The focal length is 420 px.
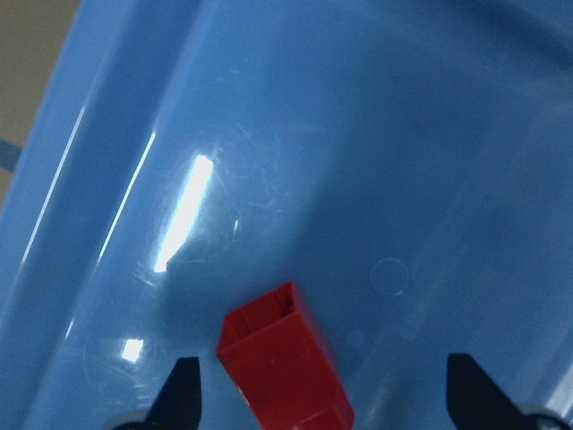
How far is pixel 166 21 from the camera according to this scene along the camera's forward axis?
13.5cm

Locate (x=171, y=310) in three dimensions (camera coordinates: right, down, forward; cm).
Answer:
(-4.6, 3.7, 16.4)

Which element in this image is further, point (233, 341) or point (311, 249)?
point (311, 249)

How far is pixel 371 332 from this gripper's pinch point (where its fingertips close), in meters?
0.025

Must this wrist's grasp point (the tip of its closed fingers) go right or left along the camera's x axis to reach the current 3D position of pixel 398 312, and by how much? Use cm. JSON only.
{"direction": "right", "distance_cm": 3.2}

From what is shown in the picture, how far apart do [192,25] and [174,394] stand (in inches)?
4.78

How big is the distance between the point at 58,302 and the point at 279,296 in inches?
3.18

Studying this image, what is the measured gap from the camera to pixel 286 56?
0.151 m

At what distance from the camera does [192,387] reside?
0.444ft

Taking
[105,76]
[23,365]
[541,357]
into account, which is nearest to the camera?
[105,76]

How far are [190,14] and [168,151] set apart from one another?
1.89 inches

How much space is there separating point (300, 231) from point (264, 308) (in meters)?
0.032

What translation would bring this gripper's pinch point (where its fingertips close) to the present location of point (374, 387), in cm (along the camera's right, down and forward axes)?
(2.4, 1.4, 1.4)

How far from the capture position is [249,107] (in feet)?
0.501

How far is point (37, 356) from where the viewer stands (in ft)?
0.508

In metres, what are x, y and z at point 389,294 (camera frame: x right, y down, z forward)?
(0.041, 0.031, 0.167)

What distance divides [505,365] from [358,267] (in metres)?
0.077

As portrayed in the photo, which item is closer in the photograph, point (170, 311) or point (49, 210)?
point (49, 210)

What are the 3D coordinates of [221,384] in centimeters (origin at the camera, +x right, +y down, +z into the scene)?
(-2.8, 6.9, 17.1)

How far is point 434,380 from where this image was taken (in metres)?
0.175

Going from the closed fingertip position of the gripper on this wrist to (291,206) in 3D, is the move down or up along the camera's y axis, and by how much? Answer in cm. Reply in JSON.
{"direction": "up", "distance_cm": 6.1}

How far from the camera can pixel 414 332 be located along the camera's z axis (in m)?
0.171

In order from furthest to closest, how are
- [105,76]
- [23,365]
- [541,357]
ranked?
[541,357]
[23,365]
[105,76]

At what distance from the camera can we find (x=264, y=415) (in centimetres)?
14.0

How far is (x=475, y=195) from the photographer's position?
0.163m

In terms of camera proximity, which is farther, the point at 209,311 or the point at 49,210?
the point at 209,311

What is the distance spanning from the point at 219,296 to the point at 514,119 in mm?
133
